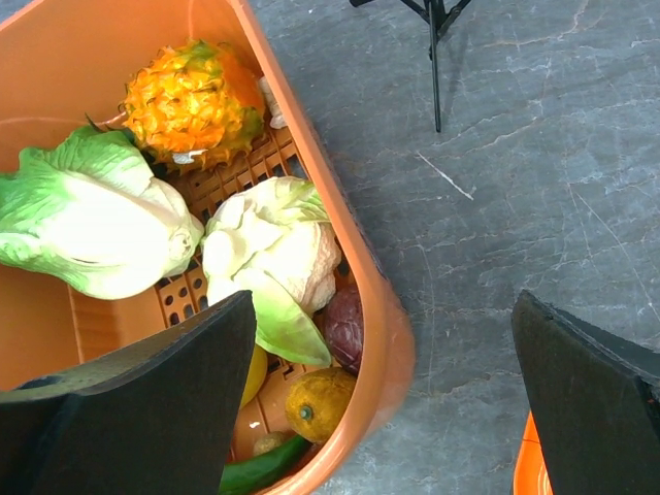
How far is the green-white cabbage located at (269,248) from the end of the gripper fingers, in mm? Just the number.
=> 160
tool tip to the basket located at (41,72), distance please
Give it in mm. Just the number.
=> 384
